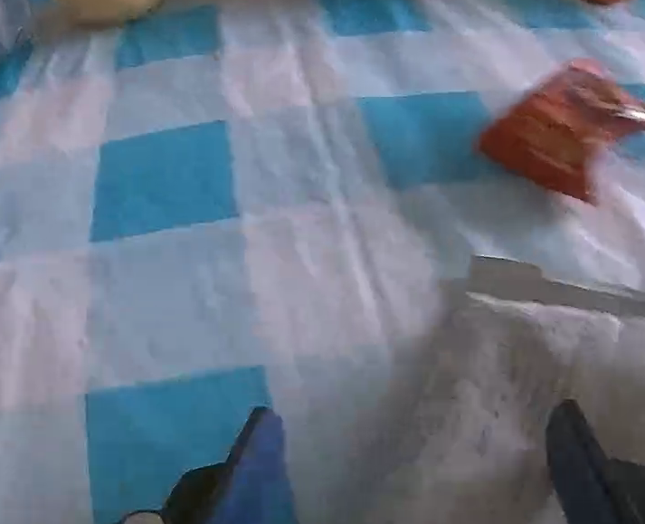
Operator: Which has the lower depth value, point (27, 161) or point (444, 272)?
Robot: point (444, 272)
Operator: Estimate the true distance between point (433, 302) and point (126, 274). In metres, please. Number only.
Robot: 0.101
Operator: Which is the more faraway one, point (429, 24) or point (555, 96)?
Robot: point (429, 24)
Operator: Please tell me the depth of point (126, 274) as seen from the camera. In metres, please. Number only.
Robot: 0.177
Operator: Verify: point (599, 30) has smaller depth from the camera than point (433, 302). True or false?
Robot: False.
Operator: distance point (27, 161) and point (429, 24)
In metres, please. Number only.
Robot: 0.210
